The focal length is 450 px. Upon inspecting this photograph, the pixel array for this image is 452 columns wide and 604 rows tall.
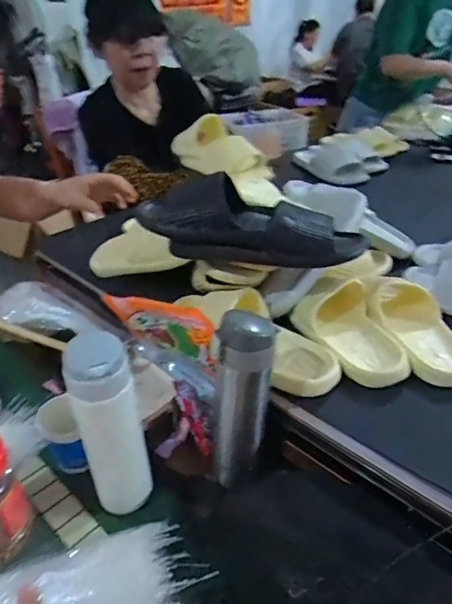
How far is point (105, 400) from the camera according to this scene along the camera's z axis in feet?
1.45

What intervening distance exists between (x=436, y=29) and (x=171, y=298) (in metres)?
1.47

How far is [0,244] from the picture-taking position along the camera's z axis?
2395 mm

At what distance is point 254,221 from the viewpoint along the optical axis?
24.20 inches

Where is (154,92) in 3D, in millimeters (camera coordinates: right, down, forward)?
(-198, -580, 1254)

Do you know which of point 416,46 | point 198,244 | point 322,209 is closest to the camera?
point 198,244

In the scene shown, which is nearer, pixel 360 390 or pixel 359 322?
pixel 360 390

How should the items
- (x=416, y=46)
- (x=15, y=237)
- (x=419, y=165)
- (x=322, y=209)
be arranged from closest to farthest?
(x=322, y=209), (x=419, y=165), (x=416, y=46), (x=15, y=237)

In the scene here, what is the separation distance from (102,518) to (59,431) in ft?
0.38

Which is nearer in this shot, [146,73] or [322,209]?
[322,209]

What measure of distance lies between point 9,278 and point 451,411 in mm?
2538

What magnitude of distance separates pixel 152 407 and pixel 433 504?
0.39 metres

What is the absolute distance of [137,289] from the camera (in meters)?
0.81

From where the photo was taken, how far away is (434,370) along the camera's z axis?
22.20 inches

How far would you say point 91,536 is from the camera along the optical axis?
0.52 meters

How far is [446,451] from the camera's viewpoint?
0.49 meters

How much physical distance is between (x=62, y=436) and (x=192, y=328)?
0.675ft

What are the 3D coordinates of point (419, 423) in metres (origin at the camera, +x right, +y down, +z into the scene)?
(0.224, 0.140, 0.522)

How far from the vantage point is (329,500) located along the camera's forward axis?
0.49m

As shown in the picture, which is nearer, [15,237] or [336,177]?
[336,177]

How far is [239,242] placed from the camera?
605 millimetres

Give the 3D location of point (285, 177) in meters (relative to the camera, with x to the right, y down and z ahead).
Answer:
(0.176, -0.367, 1.334)

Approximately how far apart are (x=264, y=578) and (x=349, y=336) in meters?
0.31
